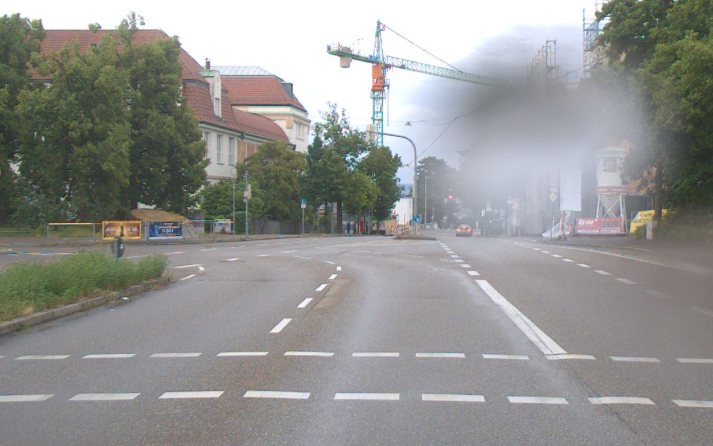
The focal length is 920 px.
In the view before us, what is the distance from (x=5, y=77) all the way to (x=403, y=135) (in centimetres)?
2482

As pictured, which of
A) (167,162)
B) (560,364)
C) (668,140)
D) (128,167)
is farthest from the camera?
(167,162)

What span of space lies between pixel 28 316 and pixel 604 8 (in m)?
38.6

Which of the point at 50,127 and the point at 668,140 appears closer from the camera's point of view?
the point at 668,140

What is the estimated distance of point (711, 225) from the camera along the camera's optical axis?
40.6 metres

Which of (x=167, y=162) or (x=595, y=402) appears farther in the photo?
(x=167, y=162)

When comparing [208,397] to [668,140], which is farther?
[668,140]

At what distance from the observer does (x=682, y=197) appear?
46.5 metres

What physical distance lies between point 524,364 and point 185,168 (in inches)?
2082

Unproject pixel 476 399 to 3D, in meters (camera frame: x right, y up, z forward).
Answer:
(0.98, -1.36, 7.43)

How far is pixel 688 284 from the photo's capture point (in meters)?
19.6

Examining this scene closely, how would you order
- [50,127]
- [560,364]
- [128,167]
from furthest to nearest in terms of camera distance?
[128,167], [50,127], [560,364]

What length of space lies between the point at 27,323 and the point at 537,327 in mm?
6666

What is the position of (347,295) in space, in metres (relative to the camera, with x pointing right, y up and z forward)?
(-0.15, -1.24, 16.67)

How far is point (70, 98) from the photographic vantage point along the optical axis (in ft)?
166

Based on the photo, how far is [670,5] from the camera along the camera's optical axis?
4501 centimetres

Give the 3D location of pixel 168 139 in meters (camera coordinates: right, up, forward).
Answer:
(-11.71, 4.96, 58.80)

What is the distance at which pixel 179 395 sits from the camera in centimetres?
761

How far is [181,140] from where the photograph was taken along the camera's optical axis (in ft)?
198

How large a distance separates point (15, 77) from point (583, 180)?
4349cm

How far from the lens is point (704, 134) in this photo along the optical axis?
37958 mm

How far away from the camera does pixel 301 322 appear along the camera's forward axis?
1244 centimetres

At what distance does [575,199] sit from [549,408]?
2595 inches
